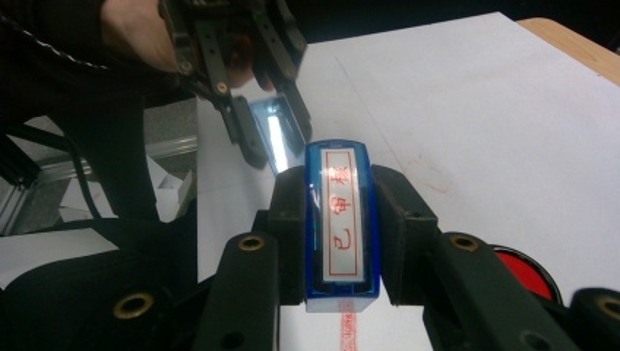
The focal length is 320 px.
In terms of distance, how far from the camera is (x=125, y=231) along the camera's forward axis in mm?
351

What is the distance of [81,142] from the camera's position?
1.224 feet

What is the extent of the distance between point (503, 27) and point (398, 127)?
0.297m

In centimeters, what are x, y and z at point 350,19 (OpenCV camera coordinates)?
(7.7, -29.4, 60.0)

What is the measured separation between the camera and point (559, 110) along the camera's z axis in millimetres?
355

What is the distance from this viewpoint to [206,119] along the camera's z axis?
0.380 m

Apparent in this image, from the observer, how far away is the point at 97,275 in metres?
0.260

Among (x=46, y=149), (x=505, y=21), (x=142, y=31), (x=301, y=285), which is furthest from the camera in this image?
(x=46, y=149)

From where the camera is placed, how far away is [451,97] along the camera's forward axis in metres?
0.381

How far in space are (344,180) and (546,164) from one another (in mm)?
316

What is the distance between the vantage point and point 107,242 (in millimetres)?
327

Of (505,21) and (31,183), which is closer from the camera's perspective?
(505,21)

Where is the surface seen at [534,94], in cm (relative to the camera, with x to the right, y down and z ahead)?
(26.8, -9.6, 37.6)

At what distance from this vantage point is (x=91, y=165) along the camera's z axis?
0.412m

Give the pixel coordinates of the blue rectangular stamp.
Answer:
(339,220)

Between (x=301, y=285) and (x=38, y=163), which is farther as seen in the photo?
(x=38, y=163)

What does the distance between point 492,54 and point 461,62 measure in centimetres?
4.8

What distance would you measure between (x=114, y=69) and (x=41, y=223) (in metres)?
1.191
